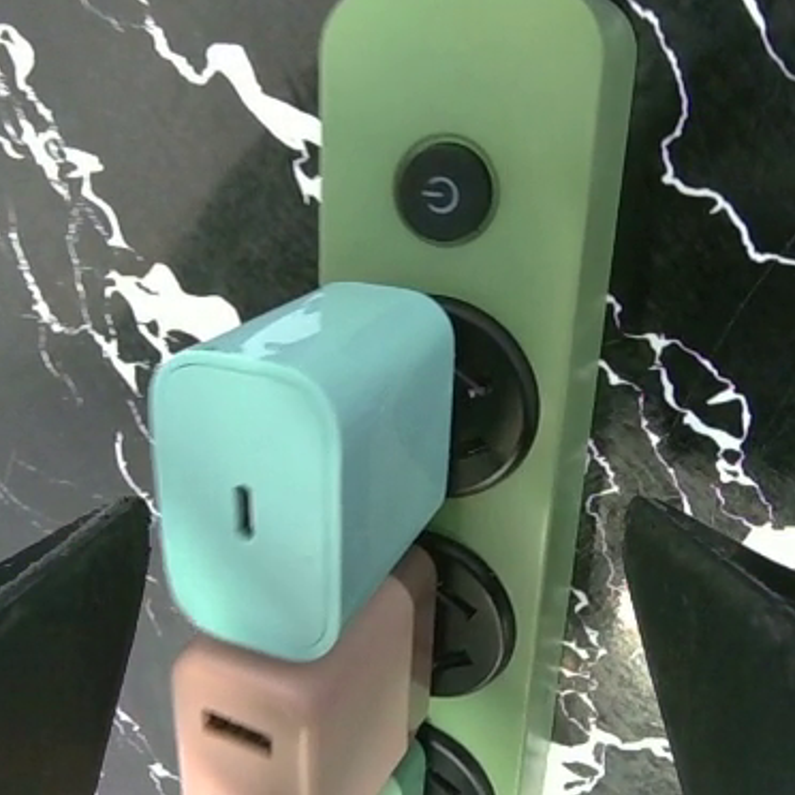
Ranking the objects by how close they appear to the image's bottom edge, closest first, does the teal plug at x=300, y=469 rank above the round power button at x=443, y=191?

yes

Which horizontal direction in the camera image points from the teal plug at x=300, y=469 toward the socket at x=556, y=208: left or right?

right

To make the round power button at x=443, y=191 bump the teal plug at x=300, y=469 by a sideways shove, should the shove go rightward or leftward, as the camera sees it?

leftward

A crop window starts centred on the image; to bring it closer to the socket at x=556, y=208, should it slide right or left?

right

